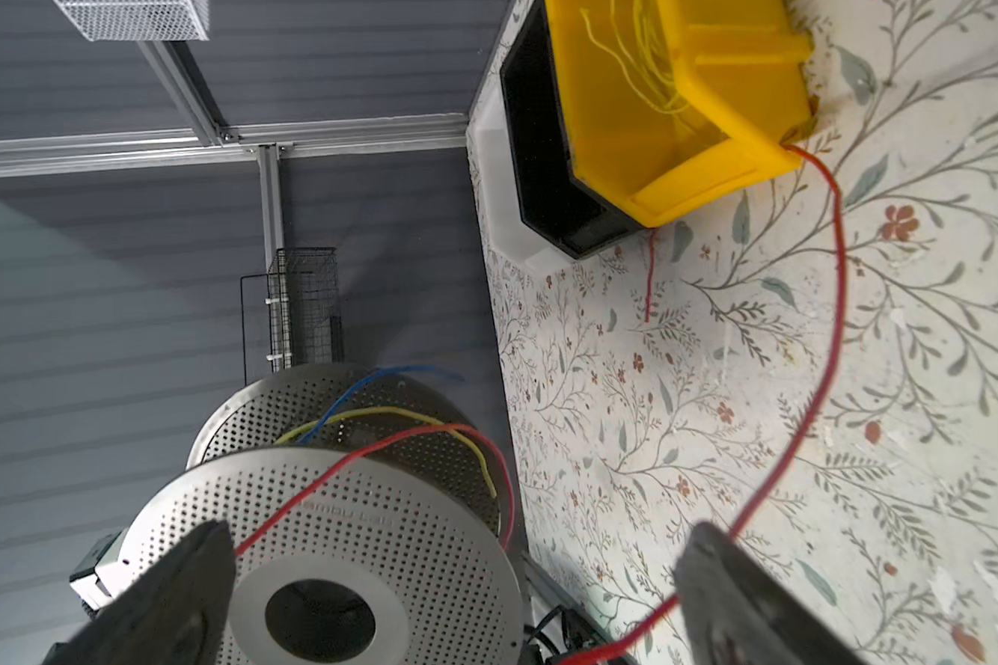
With 0.37 m more along my pointing direction, would I still be short of the yellow bin at x=720, y=82?
No.
Give the two-axis move, ignoring depth, that centers the gripper on the yellow bin at x=720, y=82. Give it in m. No need to be exact.
Translate 0.12 m right and 0.05 m up.
